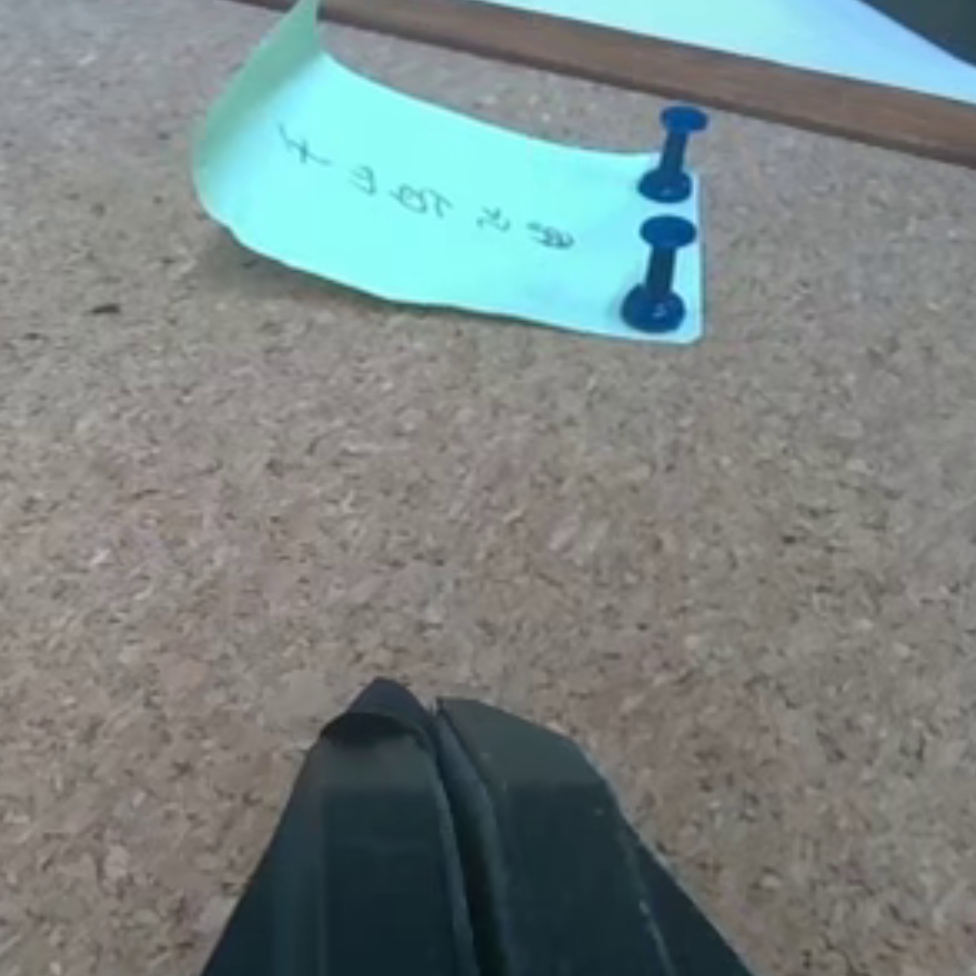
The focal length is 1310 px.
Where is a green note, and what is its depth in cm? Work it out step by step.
Pixel: (421, 171)
Edges: (228, 83), (704, 273)
Apparent size = √((704 − 228)² + (273 − 83)²) = 513 px
Real size ≈ 7.6 cm
Depth = focal length × real size / apparent size = 1310 × 7.6 / 513 = 19.4 cm
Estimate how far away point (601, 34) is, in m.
0.249
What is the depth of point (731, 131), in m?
0.225
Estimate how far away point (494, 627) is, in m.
0.137
